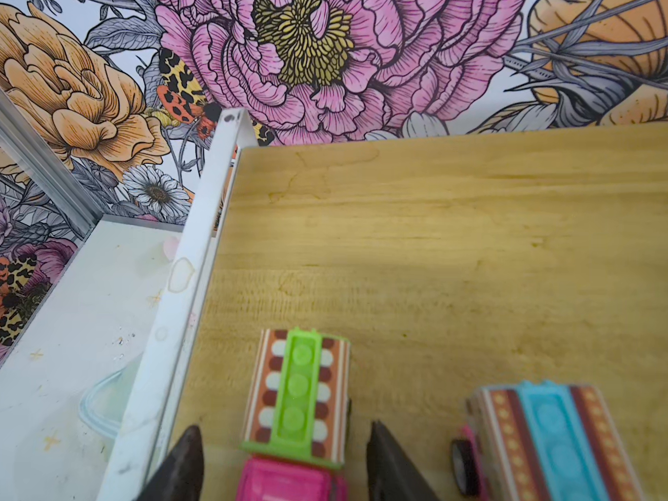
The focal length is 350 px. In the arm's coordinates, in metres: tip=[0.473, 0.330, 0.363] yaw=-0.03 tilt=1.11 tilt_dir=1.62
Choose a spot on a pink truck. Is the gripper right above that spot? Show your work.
Pink truck: at (294, 427)
Going straight down, the gripper lands at: (280, 442)
Error right in the picture ≈ 0.007 m
Error up in the picture ≈ 0.000 m
Picture right, in the arm's axes = (cos(yaw), sin(yaw)) = (cos(-0.03), sin(-0.03)) = (1.000, -0.030)
Picture up, in the arm's axes = (-sin(yaw), cos(yaw)) = (0.030, 1.000)
Move = error right × picture right + error up × picture up = 0.007 × (1.000, -0.030) + 0.000 × (0.030, 1.000) = (0.007, 0.000) m
Target = tip + move = (0.473, 0.330) + (0.007, 0.000) = (0.480, 0.330) m
Length of the move = √(0.007² + 0.000²) = 0.007 m
Lined up (within 0.02 m)? 0.007 < 0.02, so yes
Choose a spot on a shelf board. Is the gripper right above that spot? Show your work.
Shelf board: at (494, 250)
Going straight down, the gripper lands at: (280, 442)
Error right in the picture ≈ 0.081 m
Error up in the picture ≈ 0.061 m
Picture right, in the arm's axes = (cos(yaw), sin(yaw)) = (cos(-0.03), sin(-0.03)) = (1.000, -0.030)
Picture up, in the arm's axes = (-sin(yaw), cos(yaw)) = (0.030, 1.000)
Move = error right × picture right + error up × picture up = 0.081 × (1.000, -0.030) + 0.061 × (0.030, 1.000) = (0.083, 0.059) m
Target = tip + move = (0.473, 0.330) + (0.083, 0.059) = (0.556, 0.389) m
Length of the move = √(0.083² + 0.059²) = 0.102 m
Lined up (within 0.02 m)? 0.102 ≥ 0.02, so no
